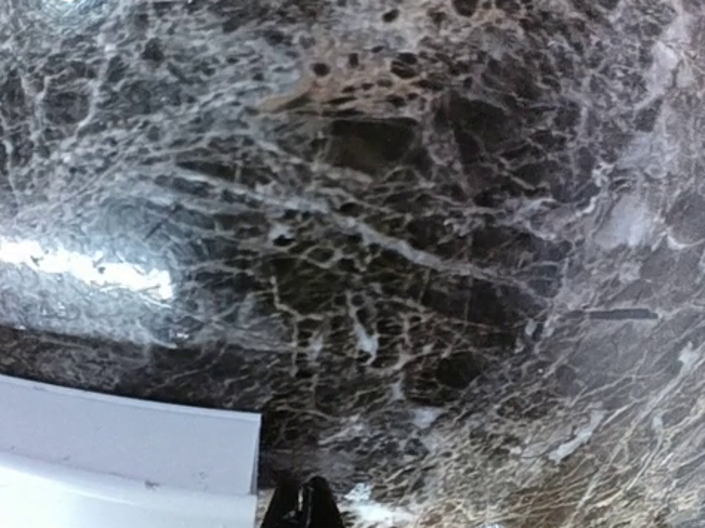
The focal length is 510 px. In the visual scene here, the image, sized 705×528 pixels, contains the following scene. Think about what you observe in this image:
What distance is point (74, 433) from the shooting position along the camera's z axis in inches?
3.03

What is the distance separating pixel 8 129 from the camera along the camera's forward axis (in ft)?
0.218

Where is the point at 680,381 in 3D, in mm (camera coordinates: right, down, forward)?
(76, 27, 99)

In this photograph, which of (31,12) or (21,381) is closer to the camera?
(31,12)

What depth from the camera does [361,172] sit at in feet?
0.244

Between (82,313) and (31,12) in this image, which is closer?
(31,12)

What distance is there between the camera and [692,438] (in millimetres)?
108

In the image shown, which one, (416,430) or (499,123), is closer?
(499,123)

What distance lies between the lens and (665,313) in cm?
9.0

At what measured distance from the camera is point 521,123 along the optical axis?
73mm

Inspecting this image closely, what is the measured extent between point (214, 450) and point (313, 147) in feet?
0.175

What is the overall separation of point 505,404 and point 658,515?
0.268 ft

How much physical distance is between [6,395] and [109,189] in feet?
0.156

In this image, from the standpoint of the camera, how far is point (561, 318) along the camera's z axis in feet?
0.289

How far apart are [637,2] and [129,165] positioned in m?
0.085

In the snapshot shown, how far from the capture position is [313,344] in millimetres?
86

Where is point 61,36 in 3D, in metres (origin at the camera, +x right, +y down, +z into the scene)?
(-0.043, -0.034, 0.062)

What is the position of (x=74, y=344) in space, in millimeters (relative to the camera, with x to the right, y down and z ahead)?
(-51, 15, 83)

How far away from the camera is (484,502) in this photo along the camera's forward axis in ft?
0.353

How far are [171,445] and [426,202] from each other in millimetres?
59

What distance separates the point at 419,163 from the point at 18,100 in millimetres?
64
